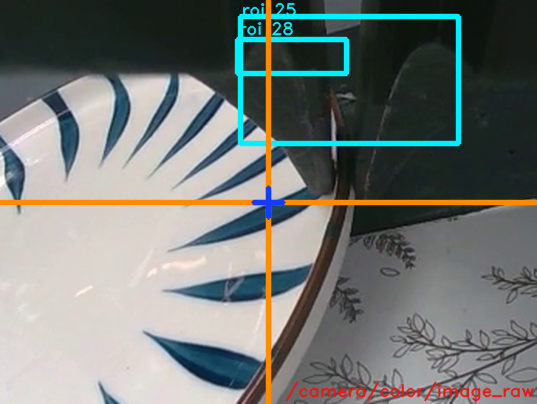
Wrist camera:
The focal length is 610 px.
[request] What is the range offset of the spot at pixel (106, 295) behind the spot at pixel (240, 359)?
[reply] 3.9 centimetres
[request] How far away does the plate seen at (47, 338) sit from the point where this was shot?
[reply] 16.6 centimetres
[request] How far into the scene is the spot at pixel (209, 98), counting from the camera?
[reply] 21.2 centimetres
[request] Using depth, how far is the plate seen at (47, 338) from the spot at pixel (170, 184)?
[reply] 5.6 centimetres
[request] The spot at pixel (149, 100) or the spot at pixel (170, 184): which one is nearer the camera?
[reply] the spot at pixel (170, 184)
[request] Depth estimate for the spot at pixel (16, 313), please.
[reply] 18.1 centimetres
